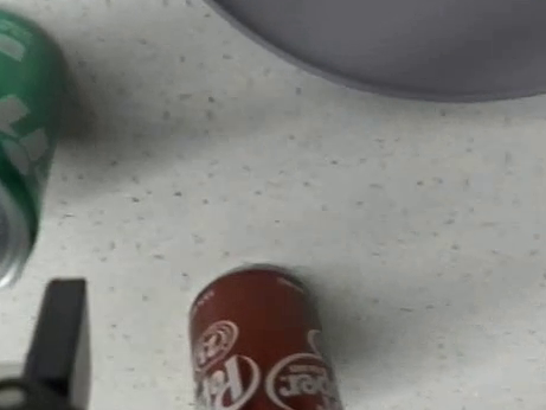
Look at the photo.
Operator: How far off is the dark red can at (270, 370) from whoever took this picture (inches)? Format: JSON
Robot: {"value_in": 12.5}
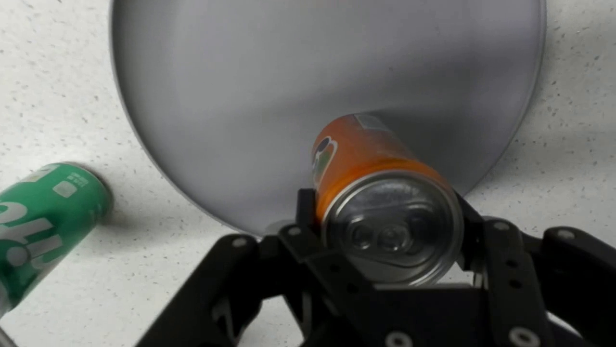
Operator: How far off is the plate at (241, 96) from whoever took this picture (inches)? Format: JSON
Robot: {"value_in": 9.4}
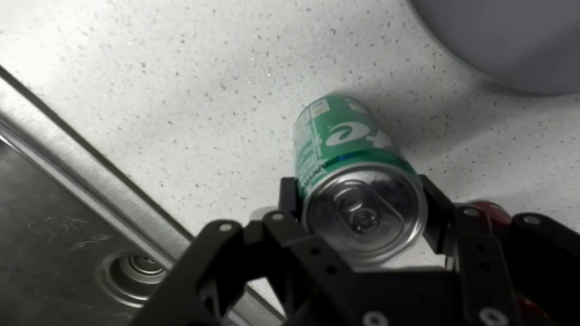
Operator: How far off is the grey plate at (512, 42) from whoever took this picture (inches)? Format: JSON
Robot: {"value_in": 8.1}
